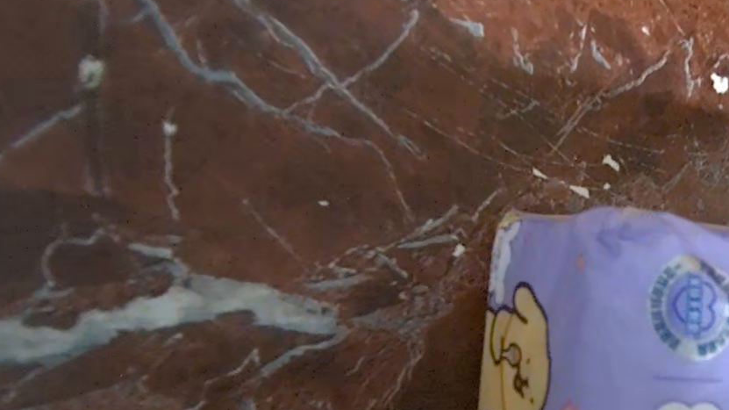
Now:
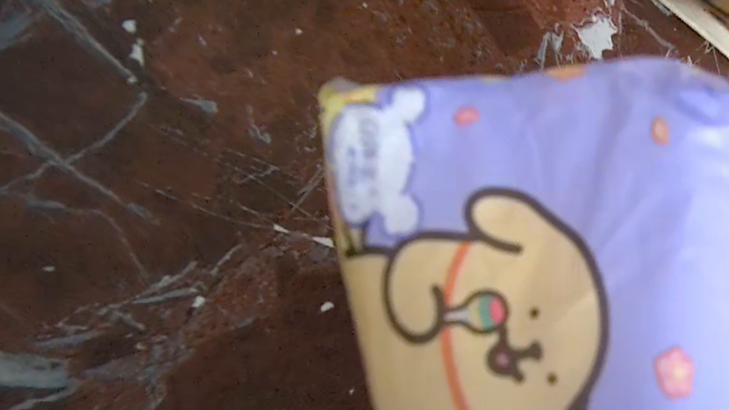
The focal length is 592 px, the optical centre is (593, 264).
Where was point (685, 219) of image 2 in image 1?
moved
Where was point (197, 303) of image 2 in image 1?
[458, 252]
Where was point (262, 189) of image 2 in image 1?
[523, 126]
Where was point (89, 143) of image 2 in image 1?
[363, 65]
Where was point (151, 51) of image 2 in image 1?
out of view
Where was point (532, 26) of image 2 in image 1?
out of view
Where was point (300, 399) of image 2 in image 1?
hidden
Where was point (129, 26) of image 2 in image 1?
out of view
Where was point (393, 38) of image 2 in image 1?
out of view
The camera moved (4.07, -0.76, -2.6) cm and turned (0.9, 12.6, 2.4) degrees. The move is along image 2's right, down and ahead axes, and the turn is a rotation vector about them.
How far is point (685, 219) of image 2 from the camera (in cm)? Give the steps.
Same point in image 1: it moved, so can't triangulate
Estimated depth ~ 6.1 cm
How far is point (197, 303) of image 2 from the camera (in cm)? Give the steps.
Same point in image 1: (458, 252)
Lens distortion: small
Corrected for the turn = (458, 252) rotated by (-0.9, -12.6, -2.4) degrees = (311, 270)
Shift in x = 311 - 197 = 114 px
Pixels from centre = 311 - 593 = -282 px
Depth = (focal length * move right - pixels from centre * move ahead) / shift = (592 * 4.07 - (-282) * (-2.6)) / 114 = (2409.44 - 733.2) / 114 = 1676.24 / 114 = 14.7 cm
